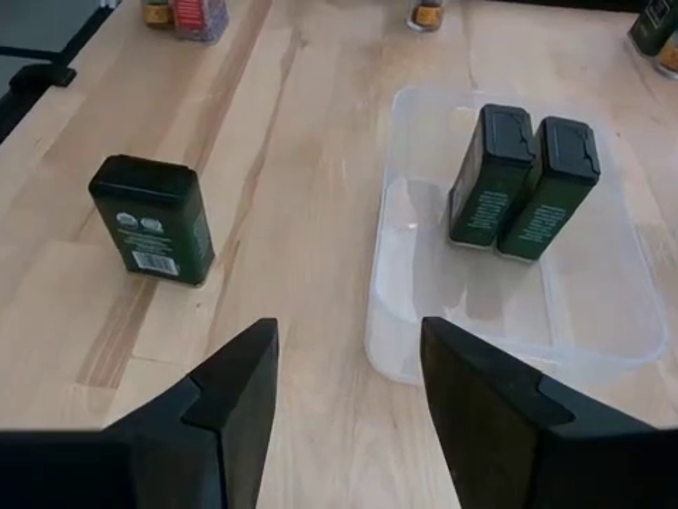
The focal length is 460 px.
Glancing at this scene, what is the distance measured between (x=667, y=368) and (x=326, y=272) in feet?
0.736

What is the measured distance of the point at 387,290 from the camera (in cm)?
31.8

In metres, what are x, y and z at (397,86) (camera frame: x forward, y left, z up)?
(0.470, -0.059, 0.171)

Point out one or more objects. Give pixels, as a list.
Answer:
- clear tray [616, 318]

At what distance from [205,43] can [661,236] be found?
0.470 meters

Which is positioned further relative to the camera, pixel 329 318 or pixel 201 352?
pixel 329 318

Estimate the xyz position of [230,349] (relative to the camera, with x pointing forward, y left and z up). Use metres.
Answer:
(0.084, 0.020, -0.018)

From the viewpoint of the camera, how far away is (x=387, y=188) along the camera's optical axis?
0.379m

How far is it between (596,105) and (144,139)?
440 millimetres

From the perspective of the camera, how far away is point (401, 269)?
330 mm

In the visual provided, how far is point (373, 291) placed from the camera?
31.5cm

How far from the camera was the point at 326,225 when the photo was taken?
34.9 centimetres

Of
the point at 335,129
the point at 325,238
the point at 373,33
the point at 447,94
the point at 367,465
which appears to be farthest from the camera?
the point at 373,33

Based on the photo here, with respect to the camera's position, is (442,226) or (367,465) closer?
(367,465)

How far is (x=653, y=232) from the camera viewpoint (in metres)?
0.373

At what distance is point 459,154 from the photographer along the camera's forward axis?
41.3 centimetres

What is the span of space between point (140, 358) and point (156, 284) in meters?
0.054

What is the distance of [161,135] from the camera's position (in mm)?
397
